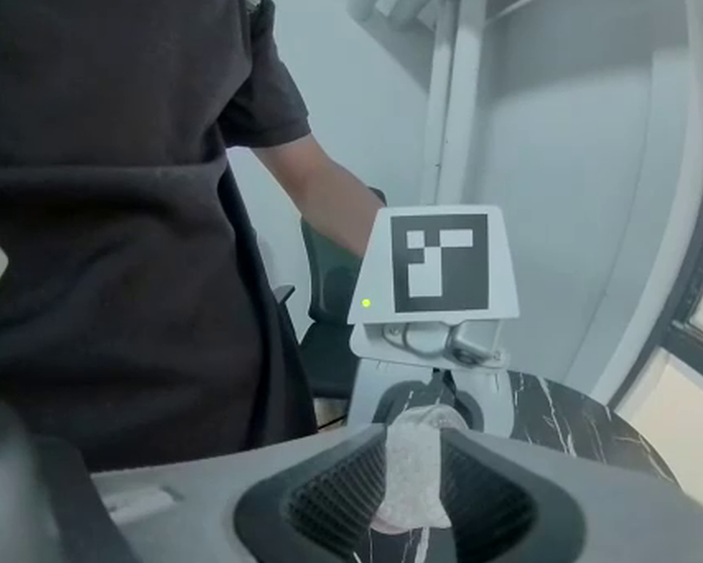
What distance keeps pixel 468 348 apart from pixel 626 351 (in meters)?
0.709

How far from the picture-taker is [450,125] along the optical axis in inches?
28.72

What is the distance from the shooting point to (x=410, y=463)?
0.104 metres

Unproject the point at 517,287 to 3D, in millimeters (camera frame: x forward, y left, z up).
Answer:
(723, -563, -12)

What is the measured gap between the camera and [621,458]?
24.8 centimetres

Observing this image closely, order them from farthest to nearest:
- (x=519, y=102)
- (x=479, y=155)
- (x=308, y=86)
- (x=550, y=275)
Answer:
(x=308, y=86) > (x=479, y=155) > (x=519, y=102) > (x=550, y=275)

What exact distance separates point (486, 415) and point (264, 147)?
34.5cm

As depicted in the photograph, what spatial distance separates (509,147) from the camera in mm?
716

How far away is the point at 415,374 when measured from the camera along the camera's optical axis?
0.489ft

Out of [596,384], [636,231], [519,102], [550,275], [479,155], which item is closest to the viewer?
[636,231]

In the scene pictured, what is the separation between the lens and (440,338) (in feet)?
0.446

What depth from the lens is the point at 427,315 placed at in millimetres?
125

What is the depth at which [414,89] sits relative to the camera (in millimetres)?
1071

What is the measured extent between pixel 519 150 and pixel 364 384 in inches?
36.01

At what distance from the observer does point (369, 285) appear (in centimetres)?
13.4

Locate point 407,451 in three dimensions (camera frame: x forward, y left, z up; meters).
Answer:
(0.109, -0.025, -0.088)

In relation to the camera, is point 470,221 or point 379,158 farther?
point 379,158

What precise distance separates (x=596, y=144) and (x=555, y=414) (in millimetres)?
698

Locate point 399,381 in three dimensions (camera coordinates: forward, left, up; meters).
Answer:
(0.151, -0.029, -0.065)

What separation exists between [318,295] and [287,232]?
1.282ft

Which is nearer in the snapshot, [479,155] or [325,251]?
[479,155]

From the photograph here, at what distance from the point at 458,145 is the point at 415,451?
894 mm

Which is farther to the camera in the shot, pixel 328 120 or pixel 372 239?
pixel 328 120
